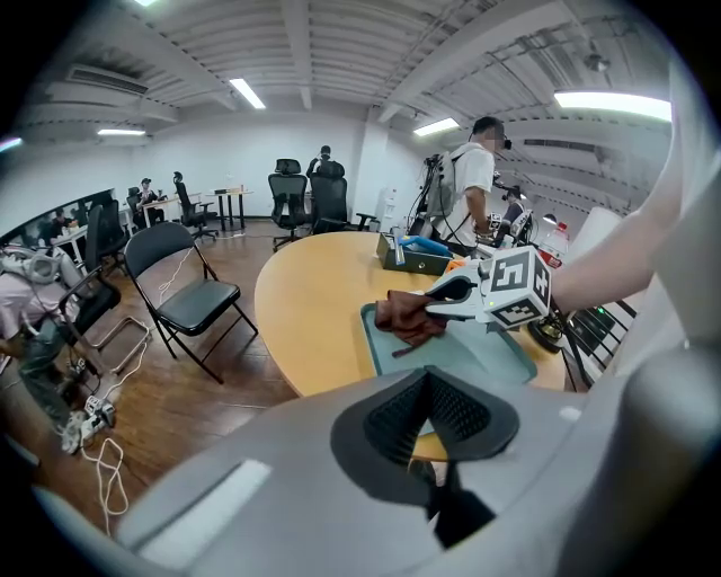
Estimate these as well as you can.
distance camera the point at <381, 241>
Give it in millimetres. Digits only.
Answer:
584
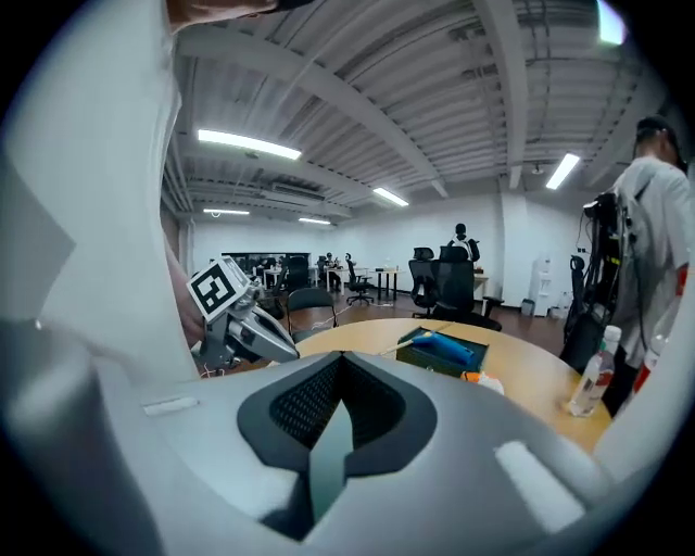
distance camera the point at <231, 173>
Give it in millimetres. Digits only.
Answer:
2683
